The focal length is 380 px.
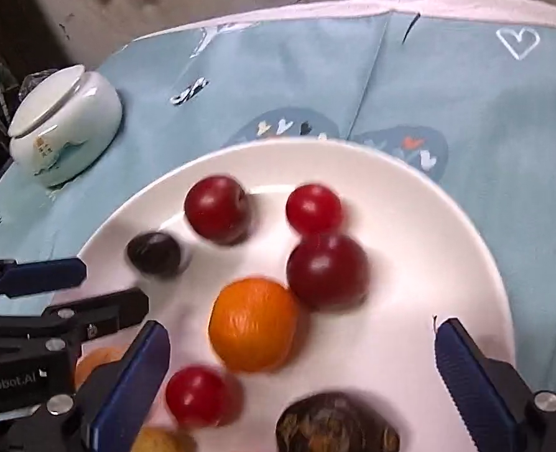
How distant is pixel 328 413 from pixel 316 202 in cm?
10.4

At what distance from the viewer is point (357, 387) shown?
0.517 feet

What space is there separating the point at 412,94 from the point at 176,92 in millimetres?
247

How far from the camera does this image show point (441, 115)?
241 millimetres

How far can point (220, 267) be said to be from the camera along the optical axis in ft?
0.739

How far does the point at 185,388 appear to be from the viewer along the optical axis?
15.5 centimetres

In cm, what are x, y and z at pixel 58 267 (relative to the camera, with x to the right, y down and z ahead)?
(-12.5, 2.4, 19.2)

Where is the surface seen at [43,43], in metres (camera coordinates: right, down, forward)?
(-0.951, -0.718, 1.195)

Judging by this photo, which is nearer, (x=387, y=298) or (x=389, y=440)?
(x=389, y=440)

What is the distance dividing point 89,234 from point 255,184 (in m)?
0.155

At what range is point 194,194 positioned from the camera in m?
0.216

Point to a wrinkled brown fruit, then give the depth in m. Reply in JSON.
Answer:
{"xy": [331, 441], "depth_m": 0.123}

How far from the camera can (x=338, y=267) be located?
164mm

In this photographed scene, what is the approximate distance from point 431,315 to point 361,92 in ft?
0.619

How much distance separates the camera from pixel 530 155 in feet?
0.649

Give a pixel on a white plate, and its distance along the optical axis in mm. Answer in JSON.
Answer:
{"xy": [471, 240], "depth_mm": 151}

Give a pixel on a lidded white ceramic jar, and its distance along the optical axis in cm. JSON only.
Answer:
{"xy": [66, 125], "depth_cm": 31.8}

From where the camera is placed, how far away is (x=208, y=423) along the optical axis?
150 millimetres

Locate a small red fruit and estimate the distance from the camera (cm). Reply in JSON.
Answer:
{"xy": [199, 395], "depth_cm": 15.2}

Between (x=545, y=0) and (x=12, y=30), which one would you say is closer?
(x=545, y=0)

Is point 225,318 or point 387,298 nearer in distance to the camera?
point 225,318
